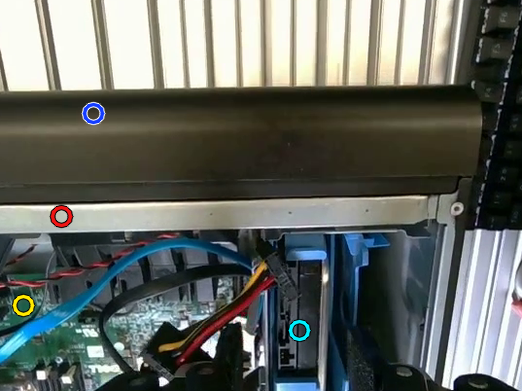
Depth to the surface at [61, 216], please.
13.7 centimetres.
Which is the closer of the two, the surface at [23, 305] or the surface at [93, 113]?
The surface at [93, 113].
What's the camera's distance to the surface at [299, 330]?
17.5 centimetres.
